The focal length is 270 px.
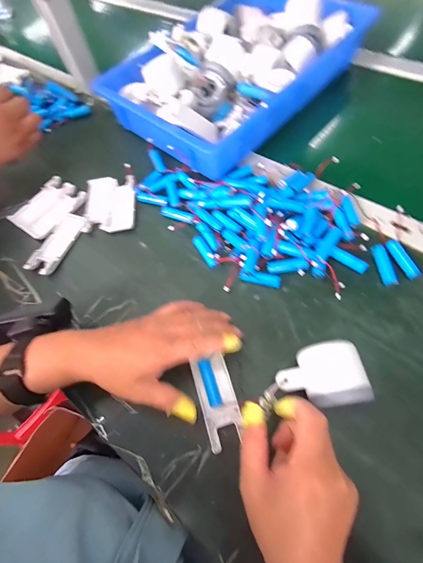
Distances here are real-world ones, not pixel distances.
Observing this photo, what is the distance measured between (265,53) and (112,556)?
0.659m

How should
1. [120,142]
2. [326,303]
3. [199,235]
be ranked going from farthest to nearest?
[120,142] → [199,235] → [326,303]

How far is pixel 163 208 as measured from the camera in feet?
1.372

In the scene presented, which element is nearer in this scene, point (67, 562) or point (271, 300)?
point (67, 562)

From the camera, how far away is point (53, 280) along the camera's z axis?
39.9cm

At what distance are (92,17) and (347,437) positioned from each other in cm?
203.0

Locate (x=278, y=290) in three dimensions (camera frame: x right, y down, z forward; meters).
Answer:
(0.087, 0.012, 0.352)

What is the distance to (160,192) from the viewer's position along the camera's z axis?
1.415ft

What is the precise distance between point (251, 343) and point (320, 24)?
55.7 centimetres

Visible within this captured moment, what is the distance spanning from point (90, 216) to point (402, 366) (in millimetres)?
460

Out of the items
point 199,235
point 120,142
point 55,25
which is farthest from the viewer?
point 120,142

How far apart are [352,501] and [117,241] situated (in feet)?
1.304

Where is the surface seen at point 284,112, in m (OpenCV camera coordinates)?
(0.118, -0.275, 0.442)

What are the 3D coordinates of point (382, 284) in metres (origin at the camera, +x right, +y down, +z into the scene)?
(0.211, 0.003, 0.336)

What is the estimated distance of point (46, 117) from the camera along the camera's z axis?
529 millimetres

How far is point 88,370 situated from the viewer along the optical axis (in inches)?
10.40

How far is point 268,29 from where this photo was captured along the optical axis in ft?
1.553

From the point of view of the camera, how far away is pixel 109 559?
0.705ft

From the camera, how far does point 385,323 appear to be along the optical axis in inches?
12.42

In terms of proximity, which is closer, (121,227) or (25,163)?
(121,227)

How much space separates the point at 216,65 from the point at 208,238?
30.0 cm

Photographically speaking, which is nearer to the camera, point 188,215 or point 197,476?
point 197,476

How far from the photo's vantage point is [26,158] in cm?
52.7
